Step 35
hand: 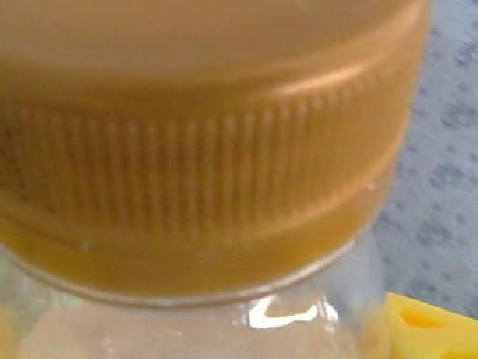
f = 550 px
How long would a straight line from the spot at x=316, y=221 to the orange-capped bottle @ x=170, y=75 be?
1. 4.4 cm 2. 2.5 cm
2
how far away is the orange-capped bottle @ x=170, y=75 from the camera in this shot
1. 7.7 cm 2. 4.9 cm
2
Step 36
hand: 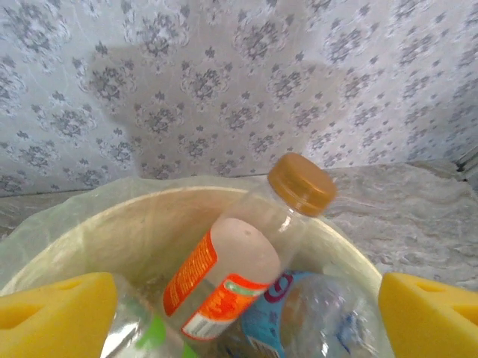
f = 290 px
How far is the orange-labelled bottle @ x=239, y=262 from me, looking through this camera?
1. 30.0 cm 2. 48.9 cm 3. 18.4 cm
3
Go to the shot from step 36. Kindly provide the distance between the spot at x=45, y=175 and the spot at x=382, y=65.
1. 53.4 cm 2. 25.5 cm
1
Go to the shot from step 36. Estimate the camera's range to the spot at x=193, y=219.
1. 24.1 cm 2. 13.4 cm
1
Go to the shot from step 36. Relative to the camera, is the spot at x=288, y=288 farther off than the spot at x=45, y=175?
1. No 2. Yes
1
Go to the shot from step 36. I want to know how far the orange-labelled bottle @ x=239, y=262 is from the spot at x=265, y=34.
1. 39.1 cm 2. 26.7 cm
2
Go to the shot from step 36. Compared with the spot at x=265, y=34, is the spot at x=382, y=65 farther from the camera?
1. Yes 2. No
1
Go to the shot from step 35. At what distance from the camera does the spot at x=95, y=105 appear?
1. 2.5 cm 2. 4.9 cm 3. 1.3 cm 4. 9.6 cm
2
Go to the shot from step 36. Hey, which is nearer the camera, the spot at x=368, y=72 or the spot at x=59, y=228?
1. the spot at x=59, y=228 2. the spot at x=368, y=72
1
